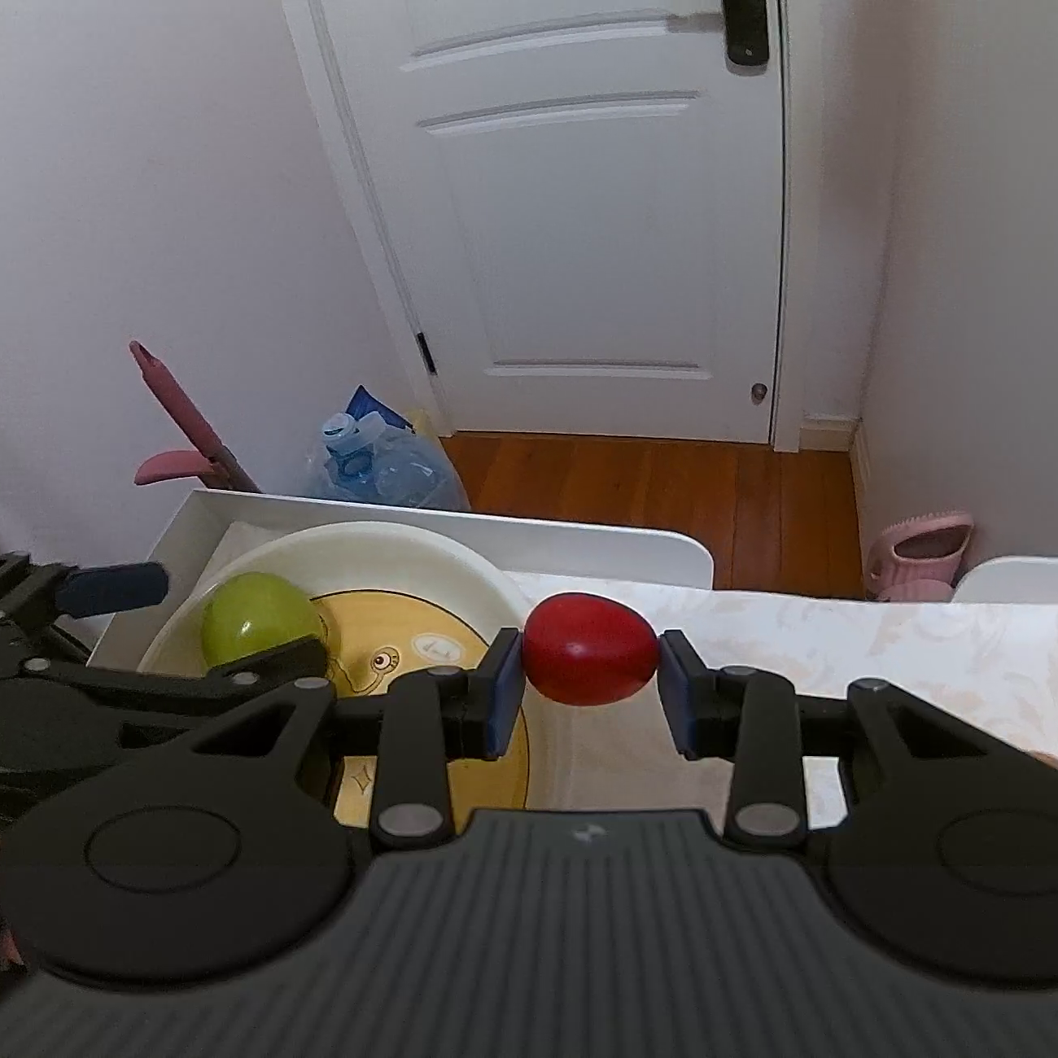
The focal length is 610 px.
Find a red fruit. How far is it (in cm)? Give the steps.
Position in the image: (589, 652)
Opposite edges: (590, 595), (590, 705)
Size in pixels = 705 - 595 = 110 px
Real size ~ 2.6 cm
Distance from the camera = focal length * real size / size in pixels = 610 * 2.6 / 110 = 14.4 cm
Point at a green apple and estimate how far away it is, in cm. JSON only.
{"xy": [255, 611], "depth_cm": 20.8}
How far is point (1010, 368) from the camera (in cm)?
48.7
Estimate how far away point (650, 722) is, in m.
0.218
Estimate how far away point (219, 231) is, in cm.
76.1
